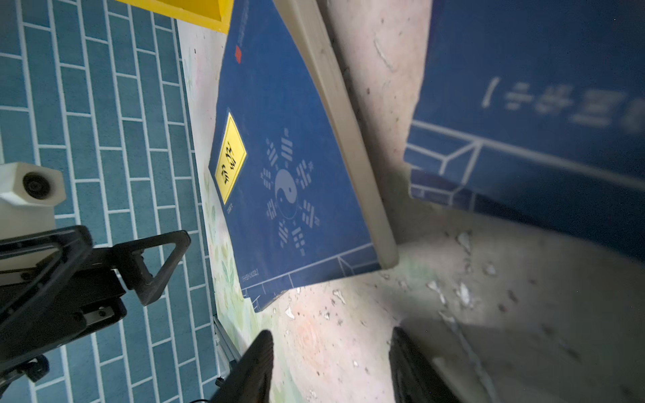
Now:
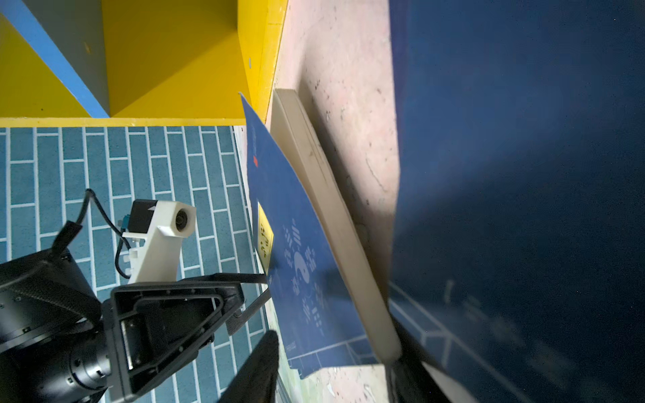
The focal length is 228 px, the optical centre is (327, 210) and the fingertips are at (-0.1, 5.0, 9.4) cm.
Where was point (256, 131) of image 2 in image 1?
[251, 7]
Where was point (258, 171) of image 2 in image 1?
[240, 68]
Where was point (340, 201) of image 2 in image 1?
[343, 90]
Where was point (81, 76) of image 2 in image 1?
out of view
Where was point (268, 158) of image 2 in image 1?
[262, 41]
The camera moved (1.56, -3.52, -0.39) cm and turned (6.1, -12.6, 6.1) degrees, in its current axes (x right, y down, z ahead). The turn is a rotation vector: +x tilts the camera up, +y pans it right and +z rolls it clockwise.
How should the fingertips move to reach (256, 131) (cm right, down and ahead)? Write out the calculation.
Match in image 1: (251, 7)
Lens distortion: small
Corrected for the turn = (251, 7) rotated by (-6.1, 12.6, -6.1) degrees = (290, 61)
Parallax in y = 61 - 131 = -70 px
Pixels from centre = 61 - 210 = -149 px
Depth = (focal length * move down - pixels from centre * move ahead) / parallax = (228 * (-3.52) - (-149) * (-0.39)) / (-70) = (-802.56 - 58.11) / (-70) = -860.67 / (-70) = 12.3 cm
Right of the camera ≈ -3.9 cm
Down from the camera ≈ -4.0 cm
Offset = (right, down, depth) - fingertips = (-3.9, -4.0, 12.3) - (-0.1, 5.0, 9.4) = (-3.8, -9.0, 2.9) cm
Between the fingers? no
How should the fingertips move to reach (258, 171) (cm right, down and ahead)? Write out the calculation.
Match in image 1: (240, 68)
Lens distortion: small
Corrected for the turn = (240, 68) rotated by (-6.1, 12.6, -6.1) degrees = (285, 113)
Parallax in y = 113 - 171 = -58 px
Pixels from centre = 113 - 210 = -97 px
Depth = (focal length * move down - pixels from centre * move ahead) / parallax = (228 * (-3.52) - (-97) * (-0.39)) / (-58) = (-802.56 - 37.83) / (-58) = -840.39 / (-58) = 14.5 cm
Right of the camera ≈ -4.4 cm
Down from the camera ≈ -2.3 cm
Offset = (right, down, depth) - fingertips = (-4.4, -2.3, 14.5) - (-0.1, 5.0, 9.4) = (-4.3, -7.3, 5.1) cm
Between the fingers? no
